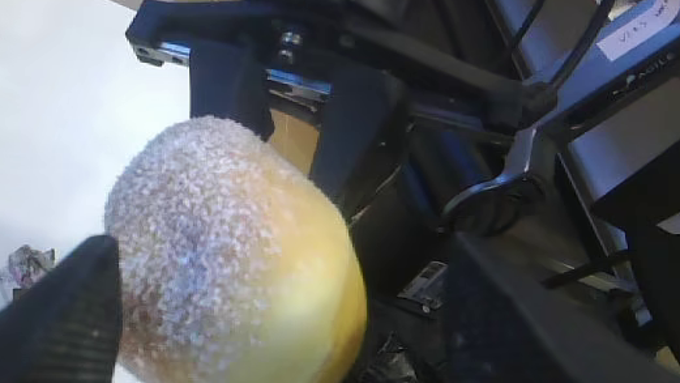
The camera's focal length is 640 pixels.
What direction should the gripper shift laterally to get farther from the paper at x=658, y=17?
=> left
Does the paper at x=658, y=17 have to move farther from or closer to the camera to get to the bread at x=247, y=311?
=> closer
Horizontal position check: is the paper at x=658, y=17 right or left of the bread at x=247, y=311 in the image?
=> right
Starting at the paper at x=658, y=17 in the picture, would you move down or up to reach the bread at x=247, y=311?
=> down
